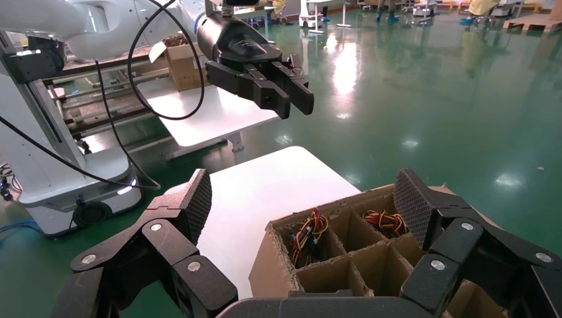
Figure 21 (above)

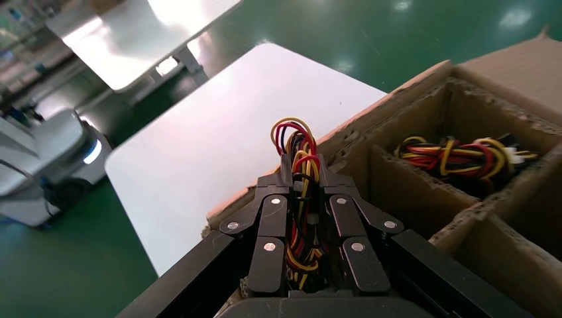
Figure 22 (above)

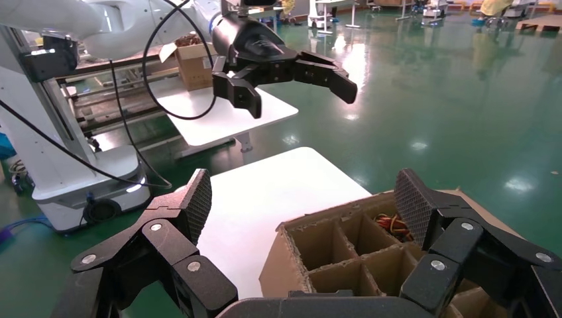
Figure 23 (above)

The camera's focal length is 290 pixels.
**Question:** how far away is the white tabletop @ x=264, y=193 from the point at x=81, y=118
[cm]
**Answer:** 177 centimetres

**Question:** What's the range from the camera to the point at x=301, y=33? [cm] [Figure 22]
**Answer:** 213 centimetres

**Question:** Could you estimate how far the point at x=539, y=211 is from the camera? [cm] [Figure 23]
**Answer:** 180 centimetres

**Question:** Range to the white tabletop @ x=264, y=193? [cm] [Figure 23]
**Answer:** 100 centimetres

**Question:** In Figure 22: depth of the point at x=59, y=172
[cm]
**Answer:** 147 centimetres

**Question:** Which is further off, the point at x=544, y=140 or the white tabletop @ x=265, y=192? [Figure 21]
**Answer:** the point at x=544, y=140

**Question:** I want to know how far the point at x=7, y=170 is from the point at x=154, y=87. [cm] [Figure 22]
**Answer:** 102 centimetres

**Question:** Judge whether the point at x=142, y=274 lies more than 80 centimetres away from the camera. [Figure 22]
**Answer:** yes

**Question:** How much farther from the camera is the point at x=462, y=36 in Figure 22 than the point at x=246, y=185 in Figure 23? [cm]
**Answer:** 65 centimetres

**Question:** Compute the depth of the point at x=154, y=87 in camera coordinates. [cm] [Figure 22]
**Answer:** 211 centimetres

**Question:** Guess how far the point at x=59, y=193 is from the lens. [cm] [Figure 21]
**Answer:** 160 centimetres

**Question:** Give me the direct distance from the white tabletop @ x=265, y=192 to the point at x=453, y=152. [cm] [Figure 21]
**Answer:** 203 centimetres

